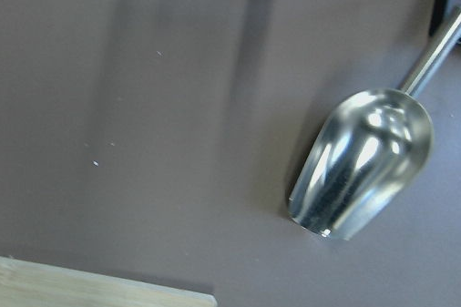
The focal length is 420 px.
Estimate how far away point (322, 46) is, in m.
0.413
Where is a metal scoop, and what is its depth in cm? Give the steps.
Position in the image: (373, 145)
Edges: (357, 93), (425, 161)
Span in the image = sqrt((425 - 357)**2 + (161 - 93)**2) = 96 px
Actual span ~ 8.6 cm
Distance from the camera = focal length * actual span / span in the image = 420 * 8.6 / 96 = 37.6 cm
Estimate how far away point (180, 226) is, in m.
0.392
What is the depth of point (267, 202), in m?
0.400
